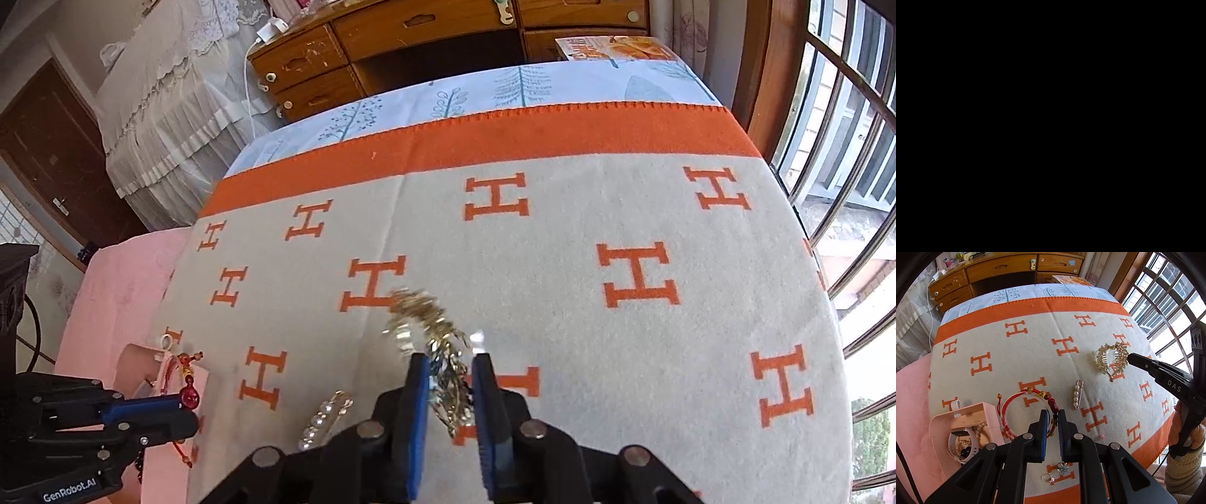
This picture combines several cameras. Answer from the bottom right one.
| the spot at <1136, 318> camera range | 24.5 inches. |
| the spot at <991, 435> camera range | 5.0 inches. |
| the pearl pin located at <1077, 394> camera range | 8.0 inches. |
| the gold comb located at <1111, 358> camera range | 9.6 inches. |
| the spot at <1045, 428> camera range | 3.6 inches. |
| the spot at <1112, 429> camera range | 7.7 inches. |
